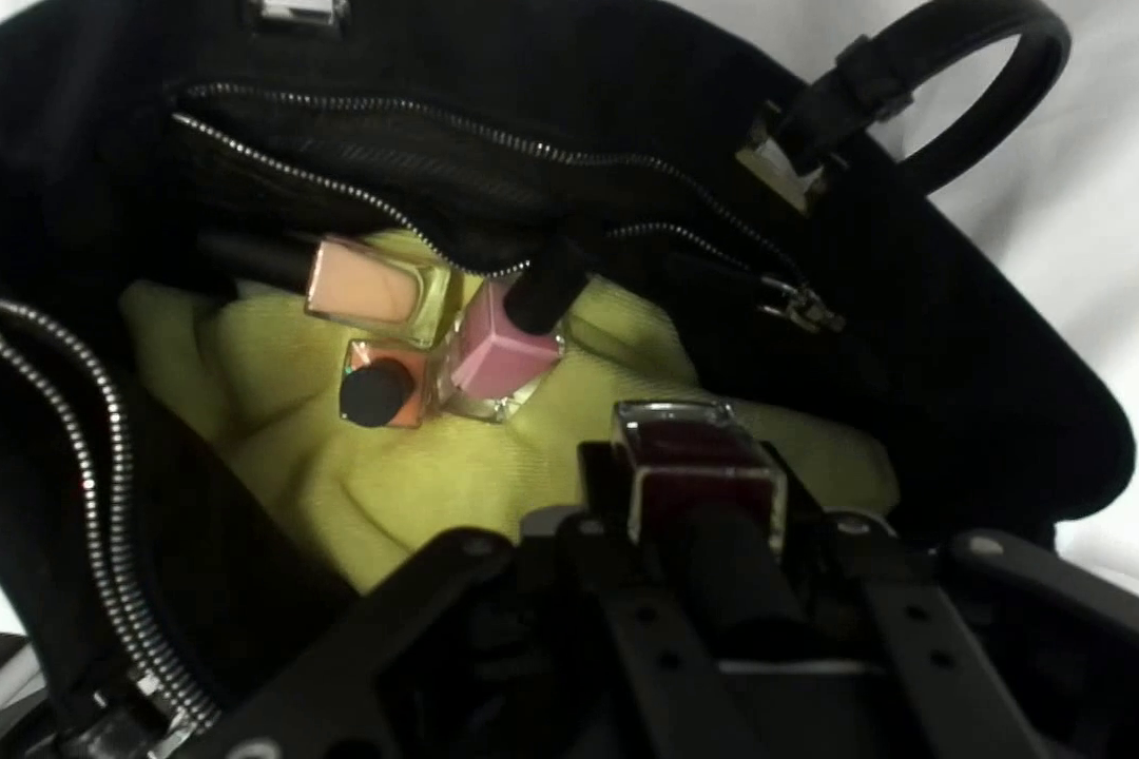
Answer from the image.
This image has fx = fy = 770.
**Question:** Splitting the photo down the middle, which half would be safe to throw away if the nail polish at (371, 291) is needed, right or left?
**Answer:** right

**Question:** Scanning sideways across the image, starting from which edge, left or right, would the black cap at (381, 383) turn up sooner?
**Answer:** left

